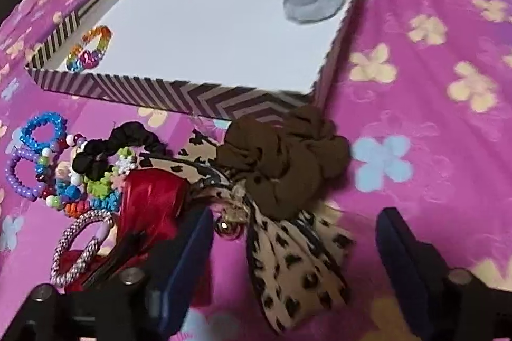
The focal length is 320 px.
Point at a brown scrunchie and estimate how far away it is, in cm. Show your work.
Position in the image: (290, 161)
Edges: (246, 189), (323, 116)
Apparent span = sqrt((323 - 246)**2 + (189 - 116)**2) = 106 px
Real span ~ 5.5 cm
Depth = focal length * real span / apparent span = 320 * 5.5 / 106 = 16.6 cm
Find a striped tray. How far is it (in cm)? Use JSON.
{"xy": [159, 89], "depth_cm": 20.5}
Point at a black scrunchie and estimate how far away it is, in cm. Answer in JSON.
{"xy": [133, 134], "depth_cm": 20.1}
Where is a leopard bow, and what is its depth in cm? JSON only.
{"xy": [300, 268], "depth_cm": 12.2}
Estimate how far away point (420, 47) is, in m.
0.224
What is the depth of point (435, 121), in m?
0.186
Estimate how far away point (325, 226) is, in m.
0.144
